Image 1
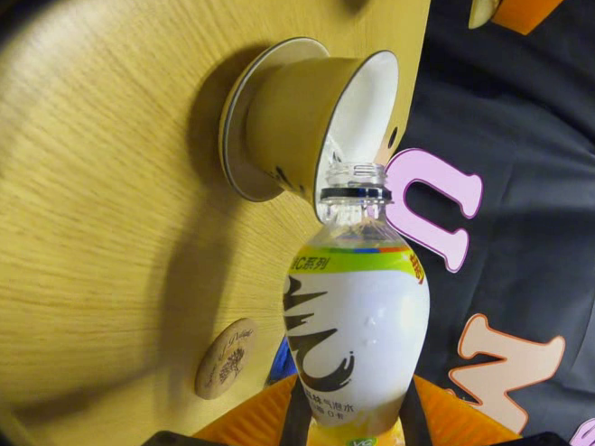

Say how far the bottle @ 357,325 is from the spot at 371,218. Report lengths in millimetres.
51
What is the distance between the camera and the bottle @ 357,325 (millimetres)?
99
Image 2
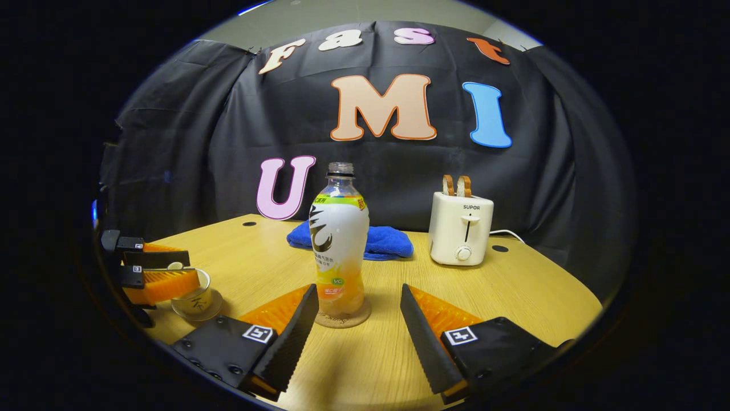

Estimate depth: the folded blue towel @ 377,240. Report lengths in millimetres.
464
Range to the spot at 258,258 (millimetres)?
368
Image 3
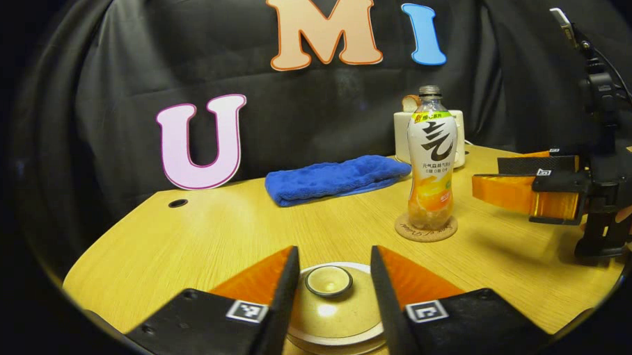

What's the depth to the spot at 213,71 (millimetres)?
590
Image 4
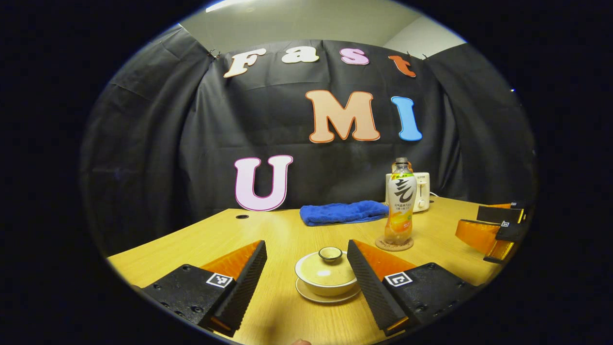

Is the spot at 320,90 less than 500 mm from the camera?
nope
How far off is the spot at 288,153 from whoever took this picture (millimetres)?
790
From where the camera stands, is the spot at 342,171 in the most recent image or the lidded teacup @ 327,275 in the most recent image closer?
lidded teacup @ 327,275 in the most recent image
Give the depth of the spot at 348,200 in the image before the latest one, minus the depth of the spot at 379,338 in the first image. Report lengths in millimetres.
352
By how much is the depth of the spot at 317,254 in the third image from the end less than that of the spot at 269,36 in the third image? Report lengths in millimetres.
356
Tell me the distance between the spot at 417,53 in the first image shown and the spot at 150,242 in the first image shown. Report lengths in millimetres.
615
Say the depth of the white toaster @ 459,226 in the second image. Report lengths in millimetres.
365
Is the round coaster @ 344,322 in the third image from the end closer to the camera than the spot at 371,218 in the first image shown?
nope
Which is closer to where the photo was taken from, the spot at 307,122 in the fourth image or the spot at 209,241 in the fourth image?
spot at 209,241 in the fourth image
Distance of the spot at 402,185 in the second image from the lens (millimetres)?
644
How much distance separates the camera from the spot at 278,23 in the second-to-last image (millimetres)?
529
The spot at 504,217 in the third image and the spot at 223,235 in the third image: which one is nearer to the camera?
spot at 504,217 in the third image
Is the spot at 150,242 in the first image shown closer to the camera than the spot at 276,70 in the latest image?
yep
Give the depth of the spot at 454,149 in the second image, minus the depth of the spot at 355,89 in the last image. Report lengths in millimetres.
-164
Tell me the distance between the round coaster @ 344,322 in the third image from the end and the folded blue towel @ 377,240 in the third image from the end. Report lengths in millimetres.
282
